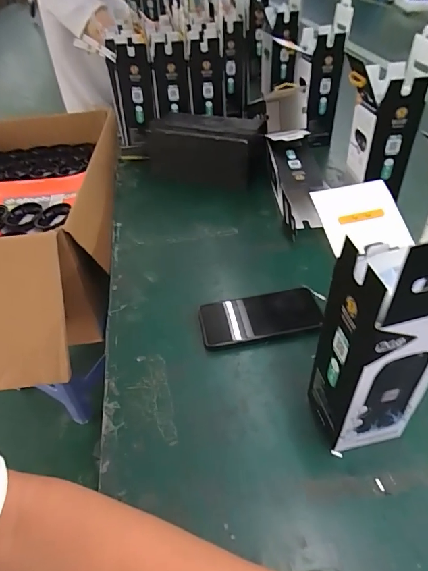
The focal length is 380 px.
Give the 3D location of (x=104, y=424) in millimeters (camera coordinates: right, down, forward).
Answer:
(-125, 160, 441)

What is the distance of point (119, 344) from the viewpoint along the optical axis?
1.724ft

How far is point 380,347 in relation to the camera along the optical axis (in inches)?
11.13

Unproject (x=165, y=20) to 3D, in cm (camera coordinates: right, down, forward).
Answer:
(-12.9, -70.1, 101.4)

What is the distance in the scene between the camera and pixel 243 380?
46.8cm

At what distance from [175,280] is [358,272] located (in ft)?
1.221

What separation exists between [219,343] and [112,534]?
0.260 metres

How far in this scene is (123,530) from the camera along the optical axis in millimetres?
281

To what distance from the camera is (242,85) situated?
920 mm

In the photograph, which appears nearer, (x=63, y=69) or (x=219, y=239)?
(x=219, y=239)

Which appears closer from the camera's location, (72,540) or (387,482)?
(72,540)

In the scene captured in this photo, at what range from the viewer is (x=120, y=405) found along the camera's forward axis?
1.495 feet

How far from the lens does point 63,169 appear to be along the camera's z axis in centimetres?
113.6

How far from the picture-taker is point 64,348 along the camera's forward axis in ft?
2.347

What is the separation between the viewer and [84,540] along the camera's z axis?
0.272 meters

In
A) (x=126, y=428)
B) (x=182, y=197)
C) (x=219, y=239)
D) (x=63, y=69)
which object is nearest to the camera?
(x=126, y=428)

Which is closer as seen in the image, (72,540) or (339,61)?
(72,540)

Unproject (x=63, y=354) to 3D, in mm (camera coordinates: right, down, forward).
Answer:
(-281, 129, 713)

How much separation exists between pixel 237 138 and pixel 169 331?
412 millimetres

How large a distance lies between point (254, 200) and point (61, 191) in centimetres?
52.7

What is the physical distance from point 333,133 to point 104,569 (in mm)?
945

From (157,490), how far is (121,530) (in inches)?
4.48

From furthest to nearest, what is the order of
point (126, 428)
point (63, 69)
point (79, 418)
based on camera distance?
point (63, 69)
point (79, 418)
point (126, 428)
